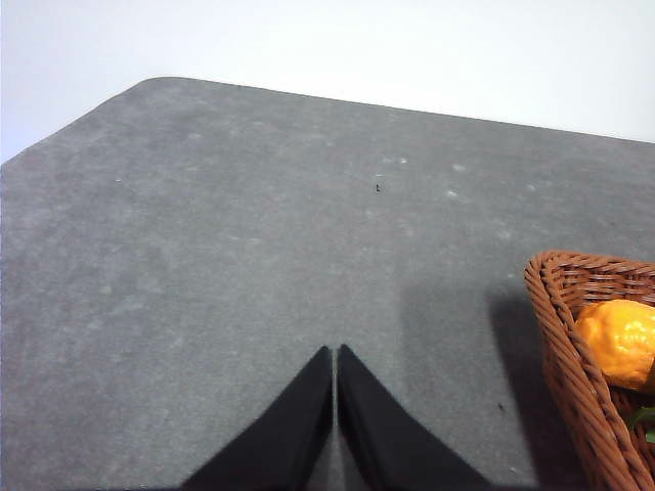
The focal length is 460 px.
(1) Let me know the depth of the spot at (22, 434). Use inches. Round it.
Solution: It's about 9in away.
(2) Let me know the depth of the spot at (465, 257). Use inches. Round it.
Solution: It's about 15in away.
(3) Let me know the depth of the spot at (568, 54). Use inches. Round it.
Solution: It's about 26in away.
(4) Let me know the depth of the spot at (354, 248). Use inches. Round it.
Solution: It's about 15in away.
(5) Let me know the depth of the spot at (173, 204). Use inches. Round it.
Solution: It's about 16in away.
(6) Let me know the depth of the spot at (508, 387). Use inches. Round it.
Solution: It's about 11in away.
